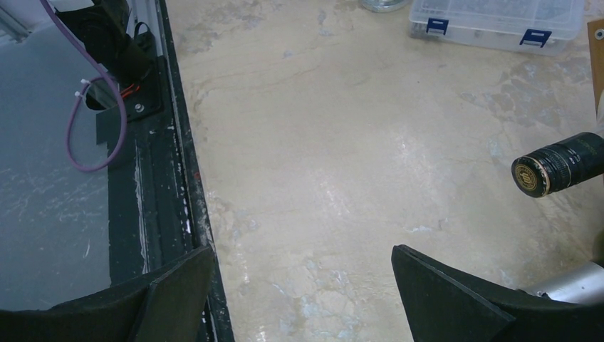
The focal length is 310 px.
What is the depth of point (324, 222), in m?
0.367
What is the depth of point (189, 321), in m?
0.112
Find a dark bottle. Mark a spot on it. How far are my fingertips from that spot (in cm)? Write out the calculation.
Where the fingertips would meet: pixel (302, 251), depth ≈ 14.6 cm
Dark bottle: pixel (565, 163), depth ≈ 18.7 cm
Forward = object depth - fingertip depth = 18.7 - 14.6 = 4.1 cm
Right of the fingertips ≈ 16.1 cm
Down from the fingertips ≈ -4.3 cm
Straight-line distance = √(forward² + right² + down²) = √(4.1² + 16.1² + (-4.3)²) = 17.2 cm
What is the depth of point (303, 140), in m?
0.422
